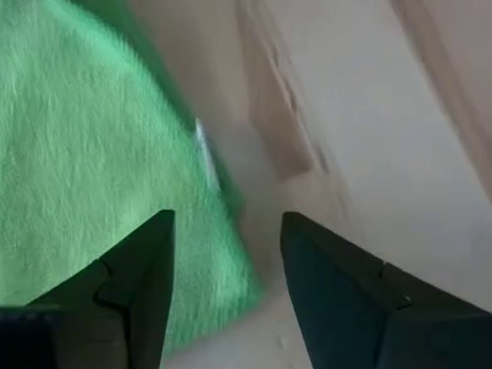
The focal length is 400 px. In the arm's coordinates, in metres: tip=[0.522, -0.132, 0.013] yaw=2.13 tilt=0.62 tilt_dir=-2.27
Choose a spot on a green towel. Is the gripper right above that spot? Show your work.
Green towel: at (5, 148)
Where the gripper would land: (241, 233)
Gap right in the picture ≈ -0.081 m
Gap up in the picture ≈ 0.031 m
Picture right, in the arm's axes = (cos(yaw), sin(yaw)) = (cos(2.13), sin(2.13)) = (-0.531, 0.848)
Picture up, in the arm's axes = (-sin(yaw), cos(yaw)) = (-0.848, -0.531)
Move = gap right × picture right + gap up × picture up = -0.081 × (-0.531, 0.848) + 0.031 × (-0.848, -0.531) = (0.017, -0.085) m
Target = tip + move = (0.522, -0.132) + (0.017, -0.085) = (0.539, -0.217) m
Length of the move = √(0.017² + (-0.085)²) = 0.087 m
Lined up (within 0.02 m)? 0.087 ≥ 0.02, so no
